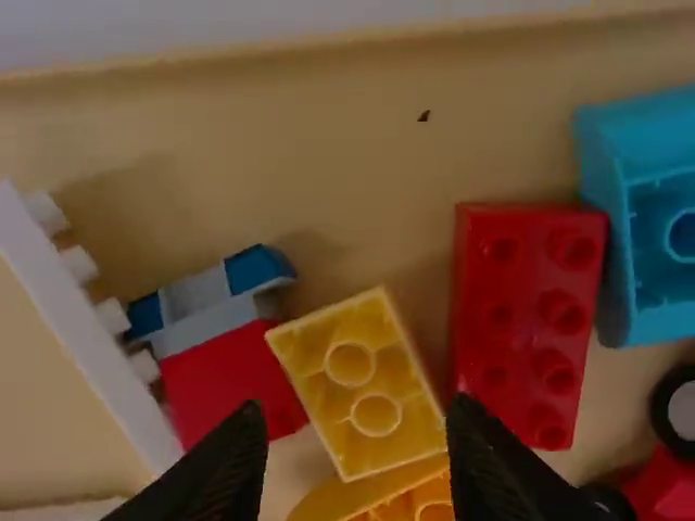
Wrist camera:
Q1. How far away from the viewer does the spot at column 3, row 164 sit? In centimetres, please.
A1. 12.5

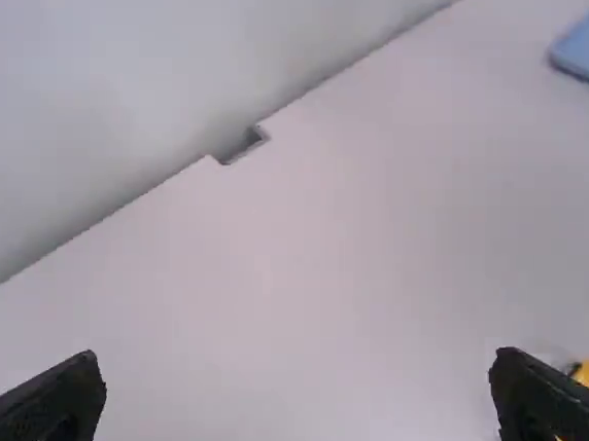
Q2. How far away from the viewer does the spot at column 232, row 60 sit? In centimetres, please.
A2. 42.5

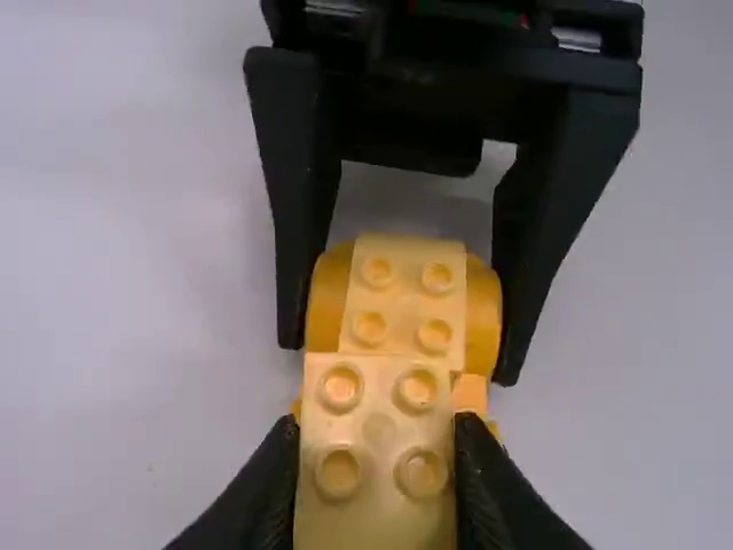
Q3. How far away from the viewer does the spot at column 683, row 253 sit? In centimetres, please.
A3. 18.6

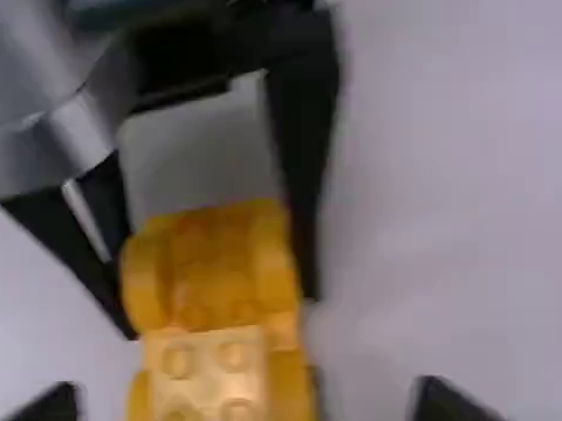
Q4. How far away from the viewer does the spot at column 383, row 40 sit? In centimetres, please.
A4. 20.5

